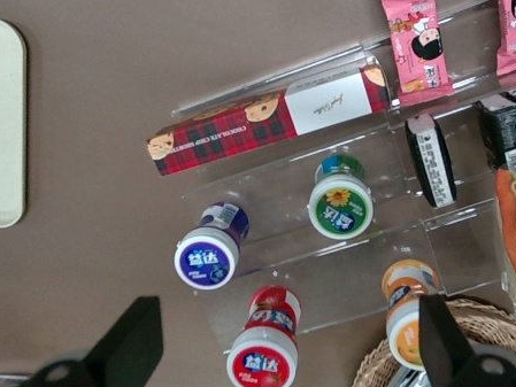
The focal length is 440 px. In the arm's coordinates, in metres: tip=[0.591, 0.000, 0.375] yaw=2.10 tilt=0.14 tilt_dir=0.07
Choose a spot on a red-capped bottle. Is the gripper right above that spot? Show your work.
Red-capped bottle: pixel (262, 354)
Where the gripper would land: (334, 112)
Error right in the image ~ -0.049 m
Error up in the image ~ -0.150 m
Image right, in the arm's axes = (cos(yaw), sin(yaw)) = (cos(2.10), sin(2.10)) = (-0.505, 0.863)
Image up, in the arm's axes = (-sin(yaw), cos(yaw)) = (-0.863, -0.505)
Move = error right * image right + error up * image up = -0.049 * (-0.505, 0.863) + (-0.150) * (-0.863, -0.505) = (0.154, 0.033) m
Target = tip + move = (0.591, 0.000) + (0.154, 0.033) = (0.745, 0.033) m
Length of the move = sqrt(0.154**2 + 0.033**2) = 0.157 m
Lined up (within 0.02 m)? 0.157 >= 0.02, so no
